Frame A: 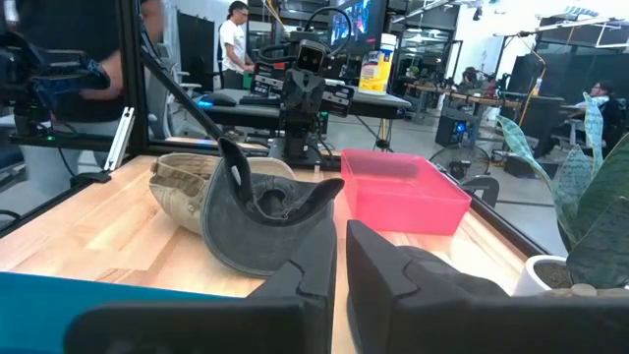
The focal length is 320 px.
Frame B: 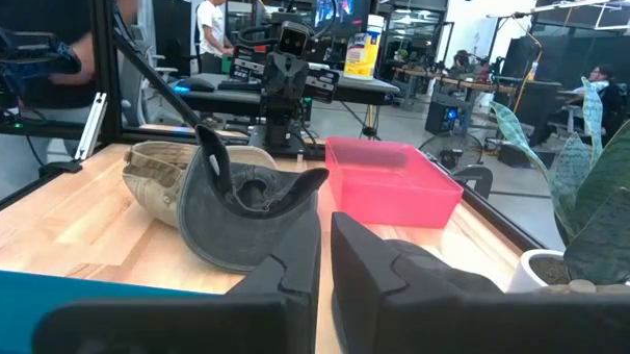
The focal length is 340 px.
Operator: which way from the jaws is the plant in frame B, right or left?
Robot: right
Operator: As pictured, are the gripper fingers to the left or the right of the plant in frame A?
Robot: left
